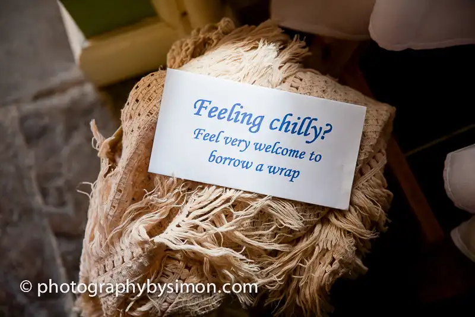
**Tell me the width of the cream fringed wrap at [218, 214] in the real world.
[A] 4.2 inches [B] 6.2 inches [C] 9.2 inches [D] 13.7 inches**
[D]

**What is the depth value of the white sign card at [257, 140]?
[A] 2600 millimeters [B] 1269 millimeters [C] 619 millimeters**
[C]

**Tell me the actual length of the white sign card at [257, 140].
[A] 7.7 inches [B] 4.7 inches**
[A]

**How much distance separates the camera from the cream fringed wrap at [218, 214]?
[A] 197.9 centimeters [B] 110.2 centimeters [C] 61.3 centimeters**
[C]

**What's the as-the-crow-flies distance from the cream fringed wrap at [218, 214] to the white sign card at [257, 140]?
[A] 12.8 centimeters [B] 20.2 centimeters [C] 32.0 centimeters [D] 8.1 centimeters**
[D]

